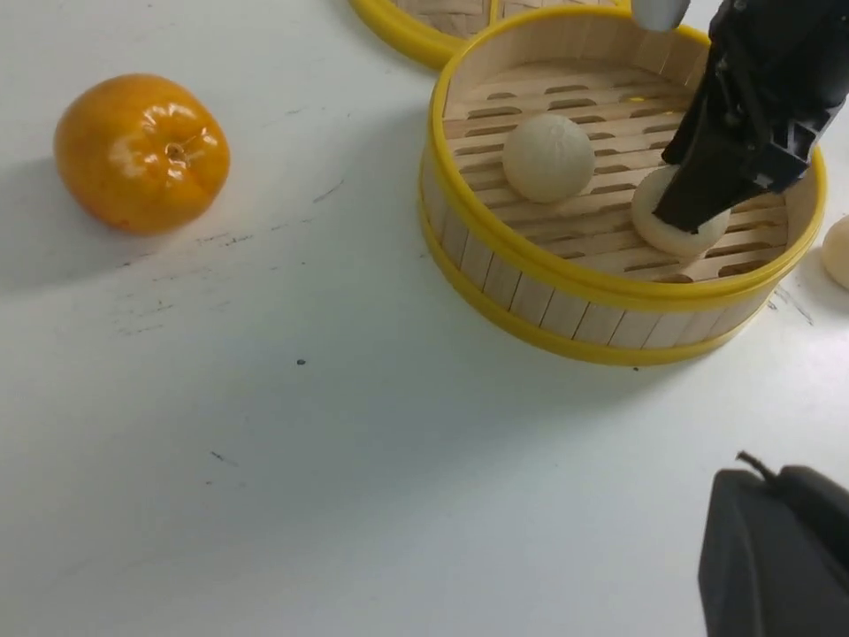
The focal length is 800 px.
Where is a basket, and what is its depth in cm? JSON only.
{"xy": [553, 266], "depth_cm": 36.9}
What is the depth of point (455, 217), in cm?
40.0
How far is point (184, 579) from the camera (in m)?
0.335
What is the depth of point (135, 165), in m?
0.377
